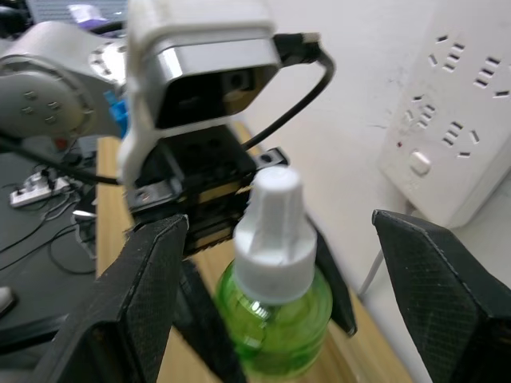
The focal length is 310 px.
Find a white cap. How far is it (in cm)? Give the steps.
Pixel: (274, 234)
Edge pixels: (234, 235), (315, 235)
Size in the image = 315 - 234 = 81 px
True size ≈ 2.7 cm
Distance = focal length * true size / size in the image = 310 * 2.7 / 81 = 10.3 cm
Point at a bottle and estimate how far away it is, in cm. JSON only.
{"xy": [272, 297], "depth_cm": 10.5}
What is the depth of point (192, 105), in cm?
11.1
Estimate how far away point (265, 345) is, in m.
0.109
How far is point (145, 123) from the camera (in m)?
0.127
